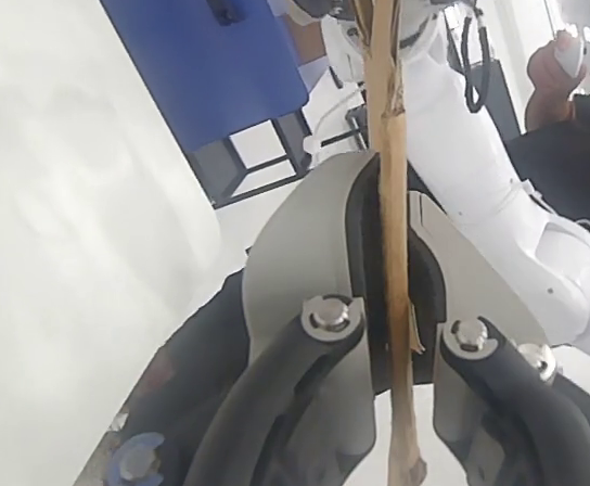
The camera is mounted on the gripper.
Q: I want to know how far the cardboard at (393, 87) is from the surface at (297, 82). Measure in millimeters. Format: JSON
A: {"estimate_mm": 627}
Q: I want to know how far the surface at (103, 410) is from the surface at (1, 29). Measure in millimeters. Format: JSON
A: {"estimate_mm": 321}
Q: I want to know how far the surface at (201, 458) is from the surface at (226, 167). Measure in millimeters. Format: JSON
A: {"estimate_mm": 2209}
